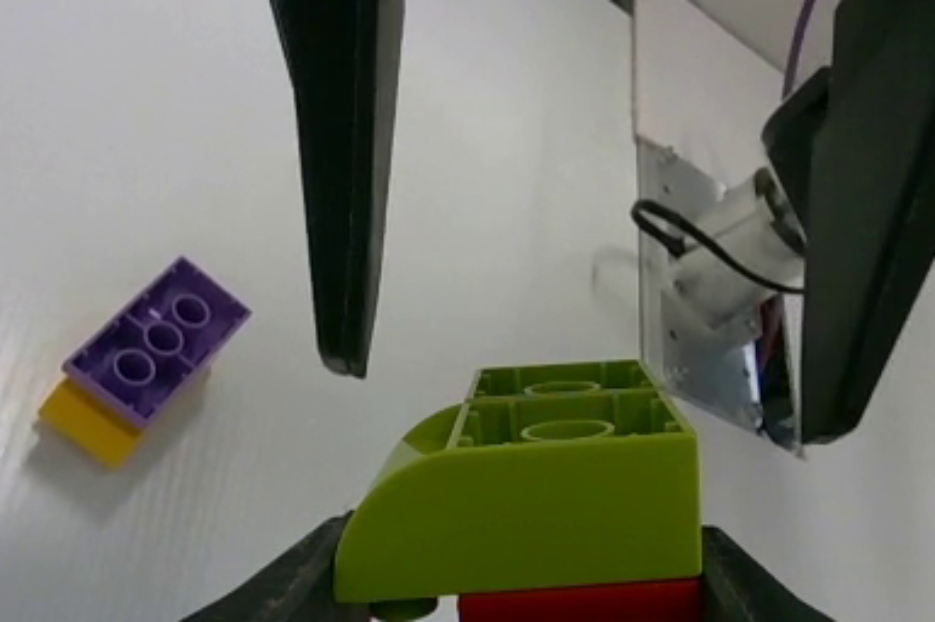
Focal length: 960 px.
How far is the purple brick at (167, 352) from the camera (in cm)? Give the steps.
Physical span ≈ 3.2 cm
Edge pixels: (124, 309), (193, 378)
Apparent span = √((193 − 124)² + (378 − 309)²) = 98 px
Distance from the camera = focal length × physical span ÷ apparent span = 960 × 3.2 ÷ 98 = 31.3 cm
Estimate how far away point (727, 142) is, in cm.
71.3
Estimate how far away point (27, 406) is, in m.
0.325
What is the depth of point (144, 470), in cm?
34.1
